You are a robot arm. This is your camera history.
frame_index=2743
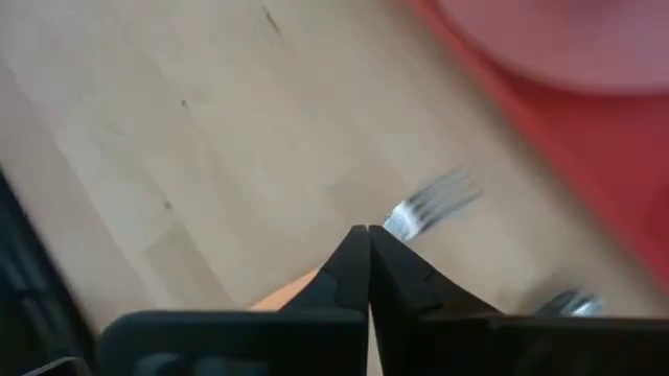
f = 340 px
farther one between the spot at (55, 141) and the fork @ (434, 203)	the spot at (55, 141)
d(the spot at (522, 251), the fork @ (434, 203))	6.2 cm
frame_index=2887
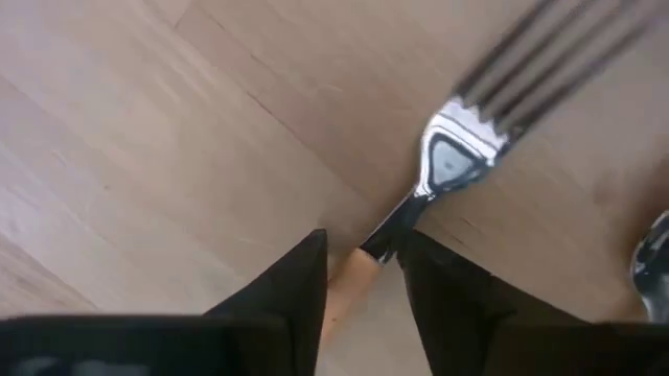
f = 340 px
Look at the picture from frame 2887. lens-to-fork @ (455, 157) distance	9.3 cm
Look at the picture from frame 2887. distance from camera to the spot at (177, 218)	10.2 cm
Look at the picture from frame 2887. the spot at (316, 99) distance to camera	9.2 cm
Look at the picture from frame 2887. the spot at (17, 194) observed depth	10.4 cm
